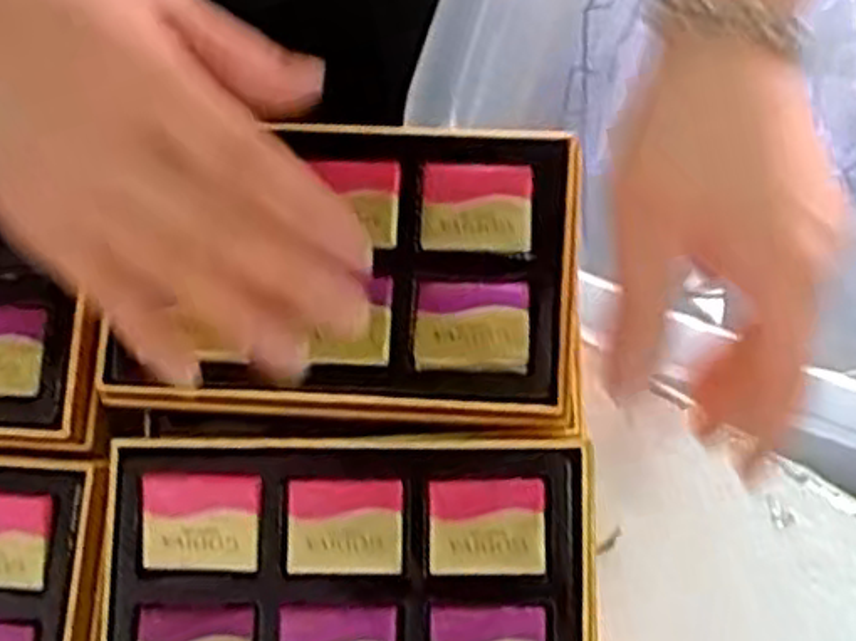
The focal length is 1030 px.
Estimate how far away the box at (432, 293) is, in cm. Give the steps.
Opposite edges: (101, 337), (577, 365)
Real size ≈ 17.2 cm
Size in the image = √((577 − 101)² + (365 − 337)²) = 477 px
Distance = focal length × real size ÷ size in the image = 1030 × 17.2 ÷ 477 = 37.1 cm
